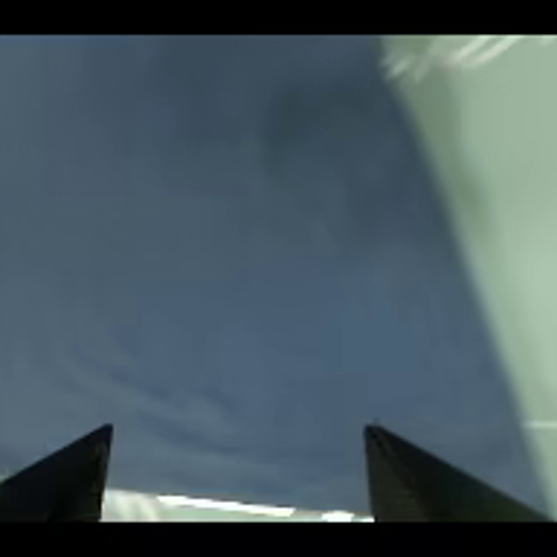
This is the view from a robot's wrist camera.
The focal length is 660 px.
### Which is further into the scene, point <88, 314> or point <387, 395>?
Of the two, point <88, 314> and point <387, 395>, the farther is point <88, 314>.

### I need to know if point <181, 381> is closer than 6.3 in to the camera.
no

### Compare the depth of point <430, 500> and point <204, 250>. Which is farther?
In terms of distance to the camera, between point <430, 500> and point <204, 250> the larger belongs to point <204, 250>.

### What's the depth to point <375, 358>?
The camera depth at point <375, 358> is 9.5 in.

### I'd like the distance from the camera to point <456, 459>.
Point <456, 459> lies at roughly 9.4 in from the camera.

### Distance from point <204, 250> to point <387, 395>?
Measured in 3D, the distance from point <387, 395> to point <204, 250> is 3.6 in.

